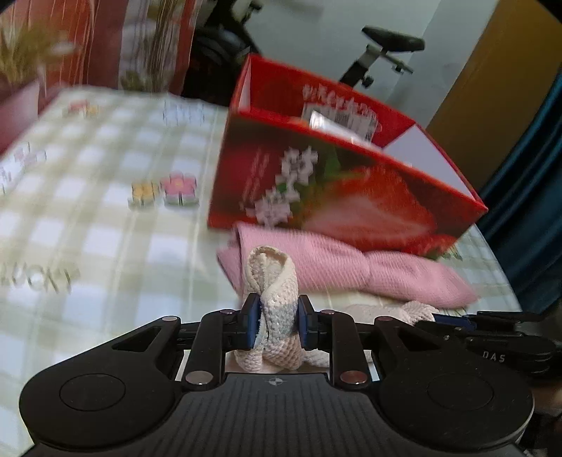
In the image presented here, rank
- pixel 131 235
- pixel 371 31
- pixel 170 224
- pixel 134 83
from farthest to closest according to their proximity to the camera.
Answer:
1. pixel 371 31
2. pixel 134 83
3. pixel 170 224
4. pixel 131 235

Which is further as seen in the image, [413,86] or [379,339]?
[413,86]

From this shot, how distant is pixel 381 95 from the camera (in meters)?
1.107

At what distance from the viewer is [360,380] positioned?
0.191 ft

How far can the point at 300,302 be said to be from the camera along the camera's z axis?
13.1cm

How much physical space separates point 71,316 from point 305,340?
18.1 centimetres

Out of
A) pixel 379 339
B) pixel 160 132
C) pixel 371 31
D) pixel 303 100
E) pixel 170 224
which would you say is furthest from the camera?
pixel 371 31

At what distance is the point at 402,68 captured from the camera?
775mm

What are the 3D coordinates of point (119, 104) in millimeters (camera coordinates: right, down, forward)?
(-273, -232, 352)

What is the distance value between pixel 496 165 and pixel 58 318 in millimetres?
1097

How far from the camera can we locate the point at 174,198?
264 millimetres

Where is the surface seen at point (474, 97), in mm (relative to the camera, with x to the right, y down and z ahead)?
(580, -414, 525)

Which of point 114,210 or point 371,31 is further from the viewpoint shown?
point 371,31

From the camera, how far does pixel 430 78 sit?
2.539ft

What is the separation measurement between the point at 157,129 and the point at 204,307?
279 mm

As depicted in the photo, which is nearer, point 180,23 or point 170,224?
point 170,224

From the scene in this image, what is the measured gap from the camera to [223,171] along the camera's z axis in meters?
0.203

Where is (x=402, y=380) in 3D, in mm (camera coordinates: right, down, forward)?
(32, 36, 54)

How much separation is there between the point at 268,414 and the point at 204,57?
1.131 meters

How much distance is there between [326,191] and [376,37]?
898mm

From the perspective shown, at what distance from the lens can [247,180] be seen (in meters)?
0.211

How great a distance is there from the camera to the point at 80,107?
314mm

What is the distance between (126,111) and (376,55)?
0.890m
